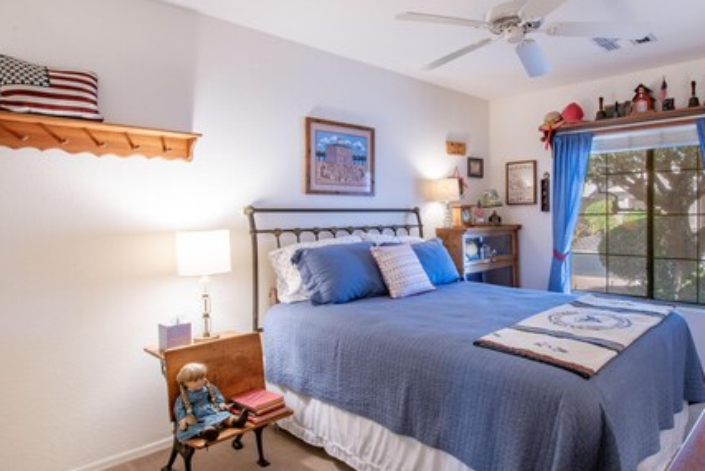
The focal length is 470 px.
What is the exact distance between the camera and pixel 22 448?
102 inches

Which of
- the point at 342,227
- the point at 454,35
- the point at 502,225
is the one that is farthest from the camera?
the point at 502,225

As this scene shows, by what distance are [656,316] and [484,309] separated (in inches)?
35.5

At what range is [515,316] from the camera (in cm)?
243

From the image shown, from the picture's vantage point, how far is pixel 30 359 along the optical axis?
260 cm

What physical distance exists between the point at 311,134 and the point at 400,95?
1095 millimetres

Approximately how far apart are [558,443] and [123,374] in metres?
2.37

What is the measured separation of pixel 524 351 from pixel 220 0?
256 centimetres

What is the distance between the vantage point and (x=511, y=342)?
6.35 feet

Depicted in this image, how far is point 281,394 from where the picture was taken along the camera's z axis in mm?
2953

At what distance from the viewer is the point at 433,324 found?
2.33 m

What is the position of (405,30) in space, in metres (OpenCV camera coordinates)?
(0.38, -1.40, 3.15)

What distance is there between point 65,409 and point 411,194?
288cm

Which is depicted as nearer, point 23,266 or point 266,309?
point 23,266

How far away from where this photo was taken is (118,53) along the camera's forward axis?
280cm

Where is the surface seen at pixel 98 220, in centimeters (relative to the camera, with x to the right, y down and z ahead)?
(-133, -8, 275)

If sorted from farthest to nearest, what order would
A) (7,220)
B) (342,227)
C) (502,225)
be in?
(502,225)
(342,227)
(7,220)

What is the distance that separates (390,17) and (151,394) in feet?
8.86

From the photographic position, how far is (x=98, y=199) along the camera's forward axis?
2749 millimetres

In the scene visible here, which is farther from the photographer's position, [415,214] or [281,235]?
[415,214]

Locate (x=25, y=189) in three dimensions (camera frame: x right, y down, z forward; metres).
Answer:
(-1.57, -0.23, 2.56)

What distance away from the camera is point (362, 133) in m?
3.87

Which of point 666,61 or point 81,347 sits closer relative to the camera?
point 81,347
